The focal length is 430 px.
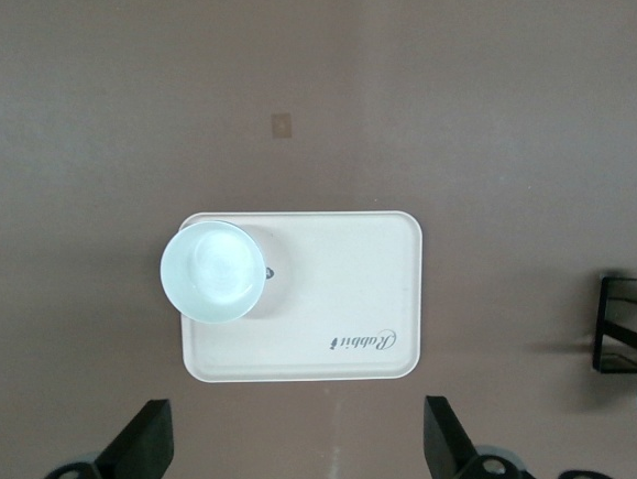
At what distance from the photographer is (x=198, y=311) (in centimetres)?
50.7

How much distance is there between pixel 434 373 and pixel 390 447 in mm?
119

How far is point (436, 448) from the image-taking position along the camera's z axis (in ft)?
0.426

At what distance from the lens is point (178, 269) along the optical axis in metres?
0.507

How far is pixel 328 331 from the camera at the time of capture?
0.554 m

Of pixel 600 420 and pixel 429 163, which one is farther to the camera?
pixel 600 420

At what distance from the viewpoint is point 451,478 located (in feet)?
0.369

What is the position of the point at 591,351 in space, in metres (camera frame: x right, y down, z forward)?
(0.372, 0.153, 0.568)

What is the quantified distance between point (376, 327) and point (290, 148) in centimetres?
25.4

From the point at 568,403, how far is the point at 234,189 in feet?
1.755

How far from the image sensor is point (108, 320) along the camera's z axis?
1.793 feet

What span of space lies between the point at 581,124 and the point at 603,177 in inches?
2.95

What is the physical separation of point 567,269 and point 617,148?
0.168 meters

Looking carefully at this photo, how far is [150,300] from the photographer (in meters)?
0.545

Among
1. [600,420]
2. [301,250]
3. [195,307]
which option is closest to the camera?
[195,307]

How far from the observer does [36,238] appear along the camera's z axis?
0.533m

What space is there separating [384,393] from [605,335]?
0.307 metres

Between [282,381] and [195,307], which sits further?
[282,381]

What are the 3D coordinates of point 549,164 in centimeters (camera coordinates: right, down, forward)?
(29.7, -9.6, 53.9)

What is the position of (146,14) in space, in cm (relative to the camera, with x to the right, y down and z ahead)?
(-20.3, -26.6, 50.9)

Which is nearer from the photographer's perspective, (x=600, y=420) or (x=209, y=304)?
(x=209, y=304)

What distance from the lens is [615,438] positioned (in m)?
0.581

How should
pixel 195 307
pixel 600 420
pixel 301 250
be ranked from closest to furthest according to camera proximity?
pixel 195 307
pixel 301 250
pixel 600 420
